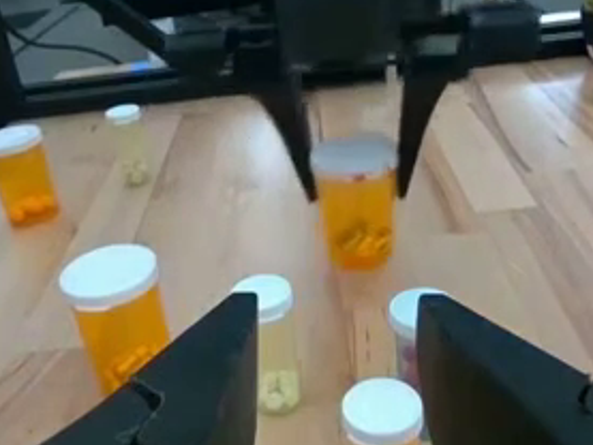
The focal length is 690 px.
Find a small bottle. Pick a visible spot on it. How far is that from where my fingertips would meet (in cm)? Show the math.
Where the fingertips would meet: at (350, 315), depth: about 10.9 cm
Small bottle: at (277, 354), depth: about 30.1 cm
Forward = object depth - fingertip depth = 30.1 - 10.9 = 19.2 cm
Right of the fingertips: about -1.3 cm
Down from the fingertips: about 4.9 cm
Total distance = sqrt(forward^2 + right^2 + down^2) = sqrt(19.2^2 + (-1.3)^2 + 4.9^2) = 19.9 cm
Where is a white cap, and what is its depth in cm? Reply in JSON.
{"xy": [382, 403], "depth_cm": 23.0}
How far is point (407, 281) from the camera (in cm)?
39.1
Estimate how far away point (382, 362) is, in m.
0.331
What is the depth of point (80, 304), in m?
0.306
